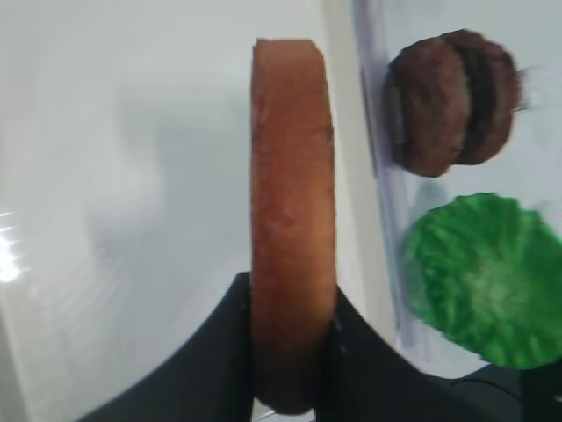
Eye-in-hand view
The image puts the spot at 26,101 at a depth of 0.246 m.
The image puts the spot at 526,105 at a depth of 0.388 m.
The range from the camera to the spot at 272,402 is 0.089 m.
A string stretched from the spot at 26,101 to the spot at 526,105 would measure 0.391 m.
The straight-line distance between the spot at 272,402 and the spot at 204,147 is 0.212 m.
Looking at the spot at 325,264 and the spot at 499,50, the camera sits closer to the spot at 325,264.
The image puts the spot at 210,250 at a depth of 0.288 m.
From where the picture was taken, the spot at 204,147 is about 0.282 m away.
